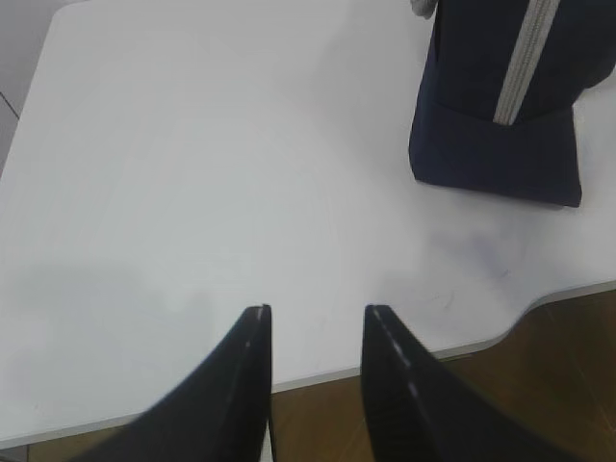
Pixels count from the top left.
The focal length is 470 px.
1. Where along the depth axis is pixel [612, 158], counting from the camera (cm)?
Pixel [612, 158] sits about 42.2 cm away.
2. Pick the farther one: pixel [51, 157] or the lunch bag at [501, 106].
Pixel [51, 157] is the more distant one.
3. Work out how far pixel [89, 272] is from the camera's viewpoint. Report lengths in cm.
37.9 cm or so.
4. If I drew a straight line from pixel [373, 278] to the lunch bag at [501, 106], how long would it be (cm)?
15.2 cm
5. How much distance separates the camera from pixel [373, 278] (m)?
Approximately 0.359 m.
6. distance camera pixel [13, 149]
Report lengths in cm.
I'd say 48.4 cm.
